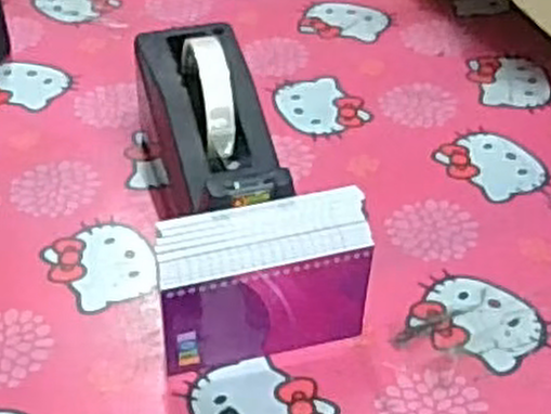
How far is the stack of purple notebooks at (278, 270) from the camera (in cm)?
53.5
